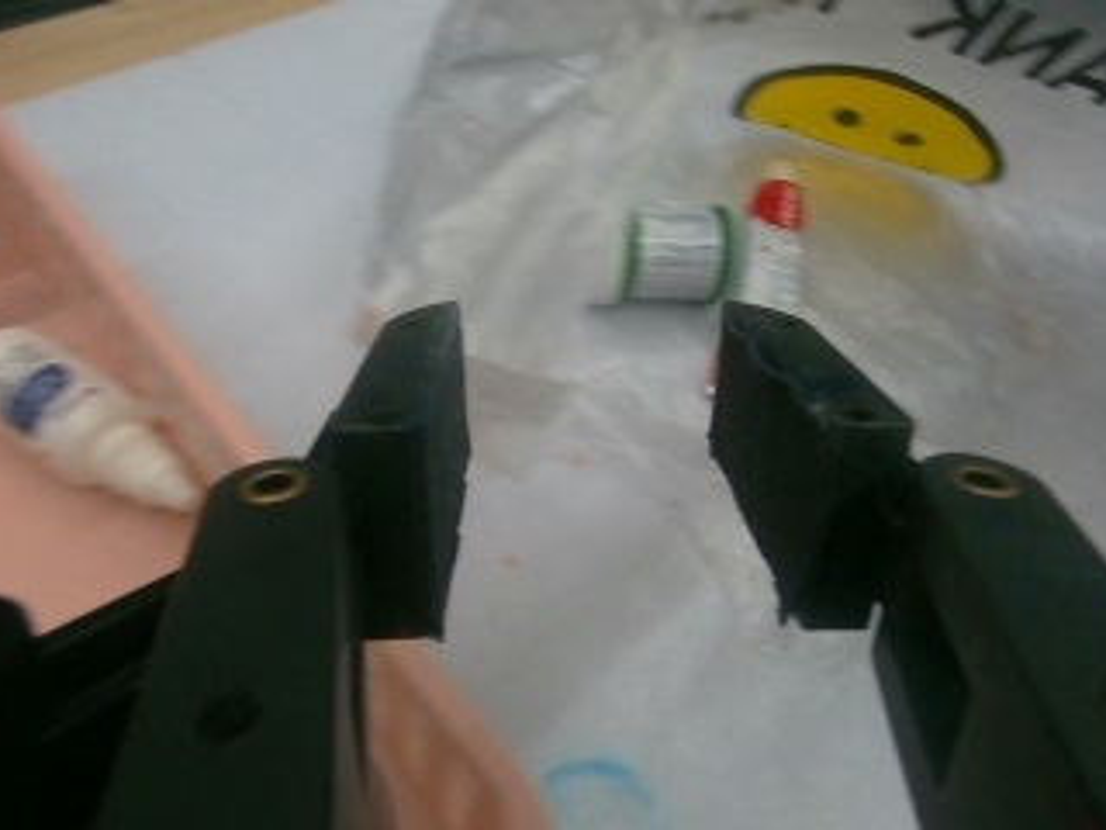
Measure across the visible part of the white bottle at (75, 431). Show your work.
Actual span: about 2.9 cm
Edge pixels: (50, 466), (113, 383)
Span in pixels = sqrt((113 - 50)^2 + (466 - 383)^2) = 104 px
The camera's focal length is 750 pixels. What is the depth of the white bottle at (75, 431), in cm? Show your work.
Depth = focal length * actual span / span in pixels = 750 * 2.9 / 104 = 20.9 cm
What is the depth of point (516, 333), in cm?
28.4
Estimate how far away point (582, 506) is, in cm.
24.6
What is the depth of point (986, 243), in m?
0.346
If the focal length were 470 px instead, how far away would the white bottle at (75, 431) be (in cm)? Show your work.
Depth = focal length * actual span / span in pixels = 470 * 2.9 / 104 = 13.1 cm
